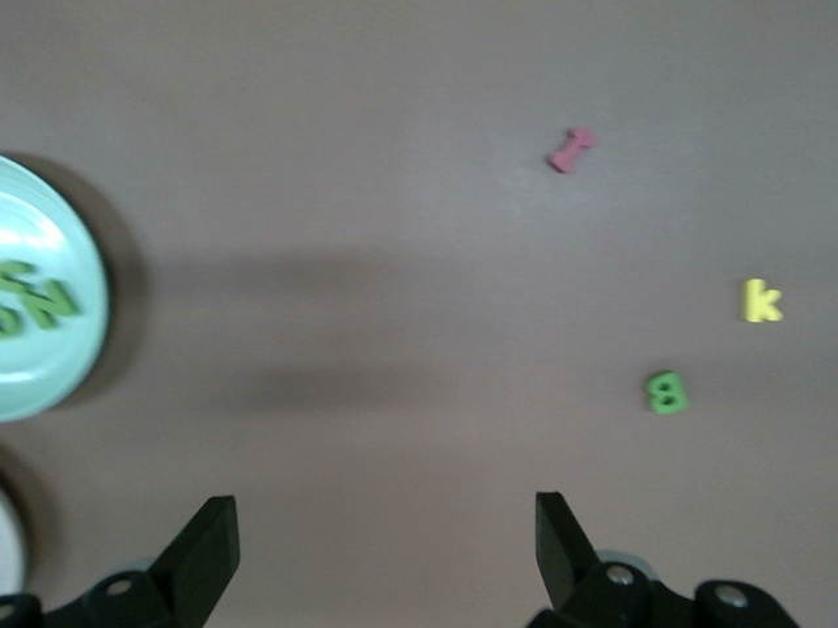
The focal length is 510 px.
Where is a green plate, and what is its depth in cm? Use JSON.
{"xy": [54, 284], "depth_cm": 37.6}
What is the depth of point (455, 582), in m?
0.427
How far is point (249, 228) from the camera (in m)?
0.377
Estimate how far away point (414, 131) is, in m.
0.365
